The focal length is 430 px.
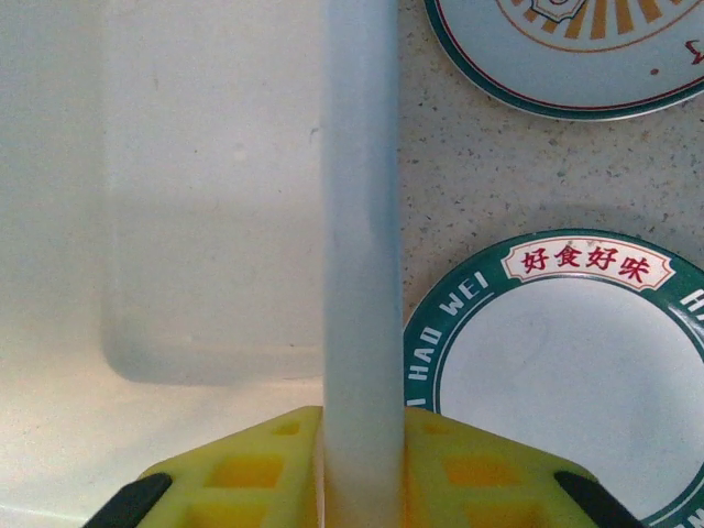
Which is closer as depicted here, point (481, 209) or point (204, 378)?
point (481, 209)

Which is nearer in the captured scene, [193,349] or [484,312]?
[484,312]

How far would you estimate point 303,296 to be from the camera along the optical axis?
26.1 cm

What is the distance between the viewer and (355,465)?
0.073m

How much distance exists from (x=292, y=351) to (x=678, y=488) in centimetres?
21.4

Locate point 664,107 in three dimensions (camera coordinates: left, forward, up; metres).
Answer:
(-0.145, 0.199, 0.075)

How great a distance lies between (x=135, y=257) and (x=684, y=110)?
0.325m

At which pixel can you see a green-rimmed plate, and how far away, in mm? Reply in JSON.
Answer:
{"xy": [572, 374], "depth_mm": 224}

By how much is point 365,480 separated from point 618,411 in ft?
0.663

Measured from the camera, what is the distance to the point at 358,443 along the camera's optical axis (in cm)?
7.3

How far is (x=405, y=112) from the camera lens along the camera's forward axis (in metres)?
0.246

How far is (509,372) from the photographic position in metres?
0.230

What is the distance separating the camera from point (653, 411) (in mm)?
215

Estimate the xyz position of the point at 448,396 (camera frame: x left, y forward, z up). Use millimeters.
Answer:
(-52, 235, -70)

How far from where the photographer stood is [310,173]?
257 mm

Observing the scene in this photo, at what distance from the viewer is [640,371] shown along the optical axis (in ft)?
0.708

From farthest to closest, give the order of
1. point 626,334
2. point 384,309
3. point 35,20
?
point 35,20 > point 626,334 > point 384,309
